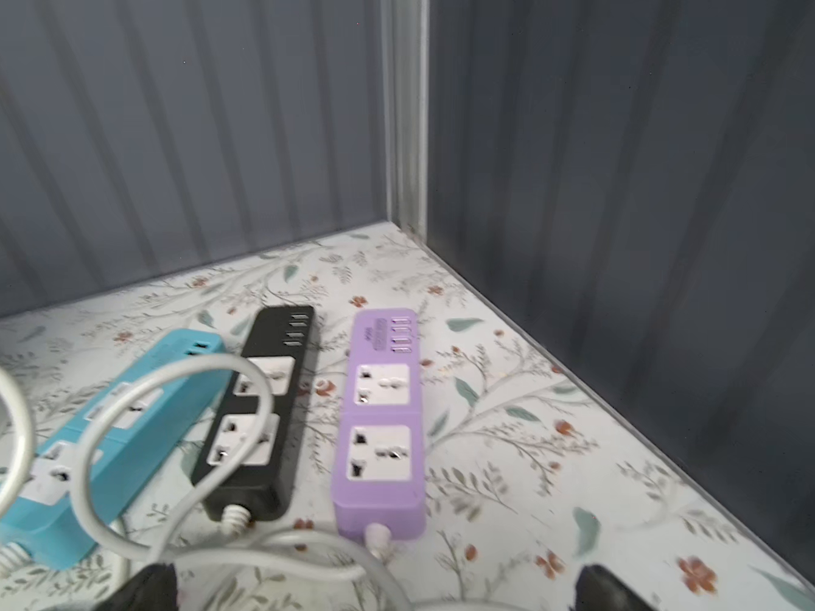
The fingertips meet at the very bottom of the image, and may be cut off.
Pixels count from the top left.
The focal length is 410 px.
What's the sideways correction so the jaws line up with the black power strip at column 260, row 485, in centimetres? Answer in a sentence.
The lateral move that lines the hand up with the black power strip at column 260, row 485 is 6.3 centimeters to the left.
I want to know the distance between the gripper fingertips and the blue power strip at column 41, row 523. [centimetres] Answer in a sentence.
Measured from the fingertips, the blue power strip at column 41, row 523 is 19.0 centimeters away.
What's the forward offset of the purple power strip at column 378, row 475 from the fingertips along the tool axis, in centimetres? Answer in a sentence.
For the fingertips to be even with the purple power strip at column 378, row 475, the arm must advance 10.1 centimeters.
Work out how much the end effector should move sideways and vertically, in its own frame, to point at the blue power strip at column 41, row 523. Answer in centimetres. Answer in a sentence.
The in-plane displacement from the gripper axis to the blue power strip at column 41, row 523 amounts to 16.1 centimeters to the left and 6.5 centimeters down.
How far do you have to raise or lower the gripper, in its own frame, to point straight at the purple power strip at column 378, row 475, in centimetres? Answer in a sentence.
The TCP, moving up or down in the end effector's frame to center on the purple power strip at column 378, row 475, needs to go 5.8 centimeters down.
